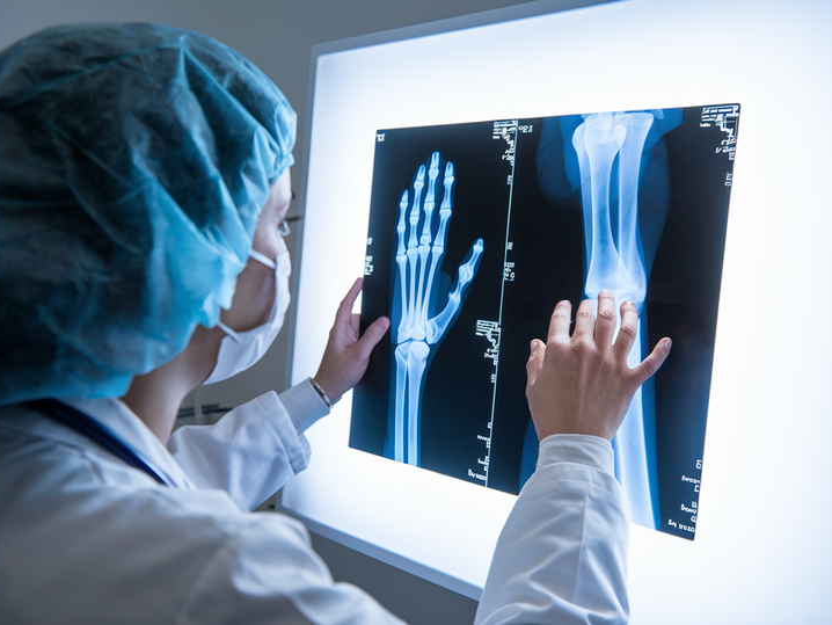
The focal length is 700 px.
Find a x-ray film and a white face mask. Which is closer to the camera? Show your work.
X-ray film: pixel (531, 258), depth ≈ 64.1 cm
White face mask: pixel (258, 335), depth ≈ 54.9 cm
Compare the depths: 54.9 < 64.1
Answer: white face mask
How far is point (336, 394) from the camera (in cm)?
77.0
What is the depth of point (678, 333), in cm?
55.3
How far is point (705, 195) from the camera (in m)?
0.55
